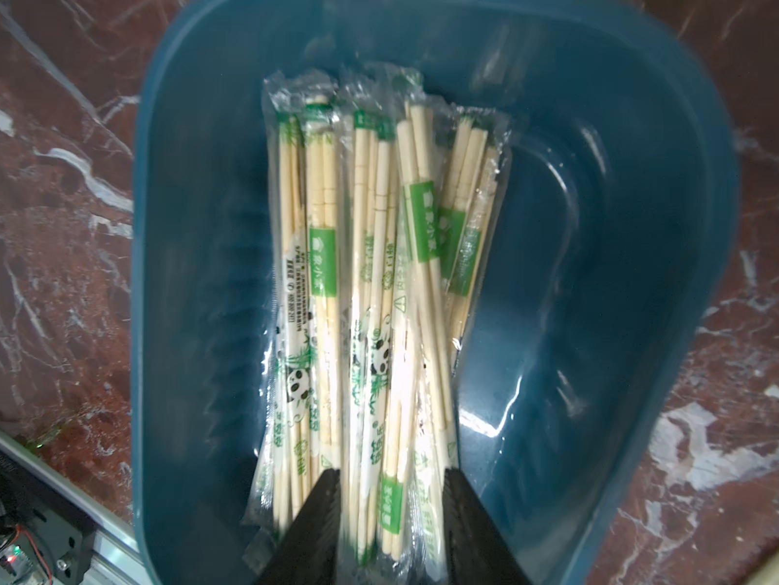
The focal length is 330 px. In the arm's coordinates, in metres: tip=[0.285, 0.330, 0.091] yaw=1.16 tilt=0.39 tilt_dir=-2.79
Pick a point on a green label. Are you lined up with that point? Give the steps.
Green label: pixel (323, 252)
Spot straight below the gripper: (424, 394)
Gap right in the image ~ -0.043 m
Gap up in the image ~ 0.058 m
Image right, in the arm's axes = (cos(yaw), sin(yaw)) = (cos(1.16), sin(1.16)) = (0.399, 0.917)
Image up, in the arm's axes = (-sin(yaw), cos(yaw)) = (-0.917, 0.399)
Move = gap right * image right + gap up * image up = -0.043 * (0.399, 0.917) + 0.058 * (-0.917, 0.399) = (-0.070, -0.016) m
New position = tip + move = (0.285, 0.330) + (-0.070, -0.016) = (0.215, 0.314) m
Length of the move = sqrt((-0.070)**2 + (-0.016)**2) = 0.072 m
Lined up (within 0.02 m)? 0.072 >= 0.02, so no
